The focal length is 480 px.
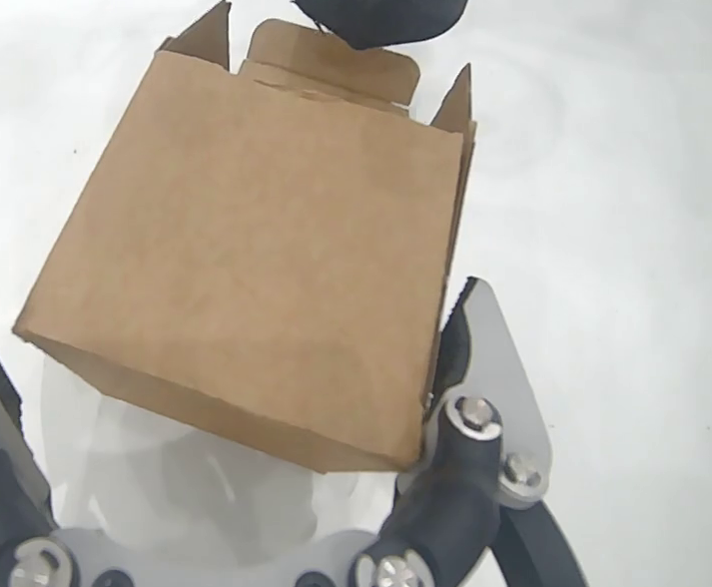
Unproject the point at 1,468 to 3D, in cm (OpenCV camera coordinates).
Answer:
(-5.4, 2.8, 6.4)

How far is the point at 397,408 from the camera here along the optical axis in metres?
0.096

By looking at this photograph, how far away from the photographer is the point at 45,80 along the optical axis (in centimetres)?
18.8

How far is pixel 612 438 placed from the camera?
19.9cm

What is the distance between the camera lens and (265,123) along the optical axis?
0.327 feet

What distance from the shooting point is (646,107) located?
0.885 feet

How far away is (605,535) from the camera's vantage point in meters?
0.186

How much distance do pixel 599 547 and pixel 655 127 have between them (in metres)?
0.196

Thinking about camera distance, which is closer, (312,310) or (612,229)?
(312,310)

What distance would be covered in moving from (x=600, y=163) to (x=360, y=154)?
179 millimetres

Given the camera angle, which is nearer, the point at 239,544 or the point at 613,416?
the point at 239,544

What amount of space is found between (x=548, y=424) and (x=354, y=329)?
12.5cm

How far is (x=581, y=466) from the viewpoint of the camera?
19.2 cm

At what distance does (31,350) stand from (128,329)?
10.7 cm

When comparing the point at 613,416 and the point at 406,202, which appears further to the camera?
the point at 613,416

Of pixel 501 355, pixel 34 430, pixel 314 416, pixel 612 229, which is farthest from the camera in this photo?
pixel 612 229

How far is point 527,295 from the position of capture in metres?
0.211

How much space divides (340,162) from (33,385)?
0.131 m

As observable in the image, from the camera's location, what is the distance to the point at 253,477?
158mm

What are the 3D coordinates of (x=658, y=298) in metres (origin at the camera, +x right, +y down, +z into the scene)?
(0.120, 0.002, 0.228)

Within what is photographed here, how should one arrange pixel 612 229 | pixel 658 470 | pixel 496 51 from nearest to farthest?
pixel 658 470, pixel 612 229, pixel 496 51

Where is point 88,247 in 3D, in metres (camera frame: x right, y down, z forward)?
(-0.048, -0.008, 0.079)

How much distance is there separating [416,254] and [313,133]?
3.5 centimetres
